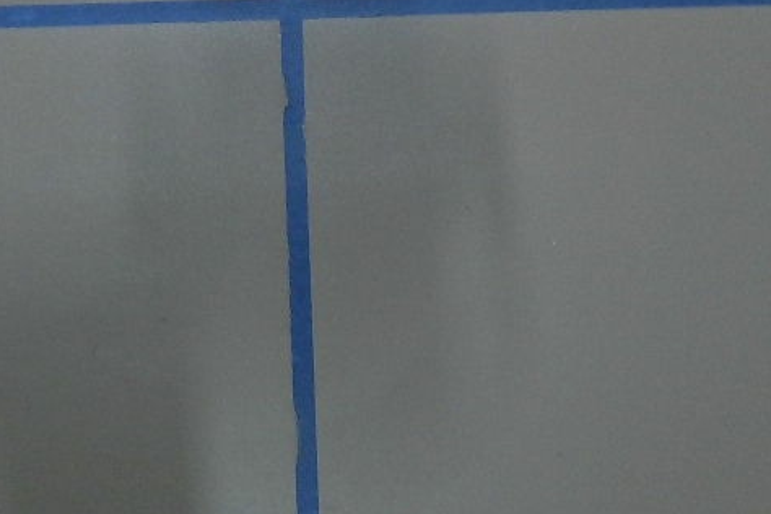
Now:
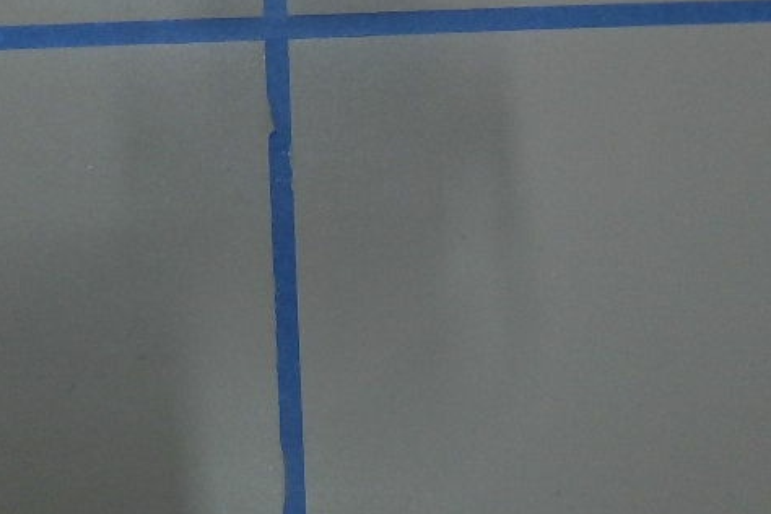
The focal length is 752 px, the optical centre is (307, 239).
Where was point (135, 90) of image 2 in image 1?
[158, 66]
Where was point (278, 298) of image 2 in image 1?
[292, 264]
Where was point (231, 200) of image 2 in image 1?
[248, 171]
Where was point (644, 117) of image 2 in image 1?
[639, 95]
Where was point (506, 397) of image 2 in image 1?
[508, 360]
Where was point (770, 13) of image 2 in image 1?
out of view
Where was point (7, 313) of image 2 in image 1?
[34, 276]
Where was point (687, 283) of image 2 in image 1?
[680, 252]
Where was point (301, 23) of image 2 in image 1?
[315, 4]
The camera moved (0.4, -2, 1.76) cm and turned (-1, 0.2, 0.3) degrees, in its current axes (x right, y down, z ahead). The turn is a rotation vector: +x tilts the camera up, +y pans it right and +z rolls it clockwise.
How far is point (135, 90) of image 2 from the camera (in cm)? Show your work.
In image 1: (158, 66)
Lens distortion: small
Corrected for the turn = (158, 66) rotated by (1, -0.2, -0.3) degrees = (154, 53)
Shift in y = 53 - 90 = -37 px
Pixels from centre = 53 - 239 = -186 px
Depth = (focal length × move down - pixels from centre × move ahead) / shift = (752 × (-2) - (-186) × 1.76) / (-37) = (-1504 - (-327.36)) / (-37) = -1176.64 / (-37) = 31.8 cm
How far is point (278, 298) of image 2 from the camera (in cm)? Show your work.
In image 1: (292, 264)
Lens distortion: small
Corrected for the turn = (292, 264) rotated by (1, -0.2, -0.3) degrees = (289, 251)
Shift in y = 251 - 298 = -47 px
Pixels from centre = 251 - 239 = 12 px
Depth = (focal length × move down - pixels from centre × move ahead) / shift = (752 × (-2) - 12 × 1.76) / (-47) = (-1504 - 21.12) / (-47) = -1525.12 / (-47) = 32.4 cm
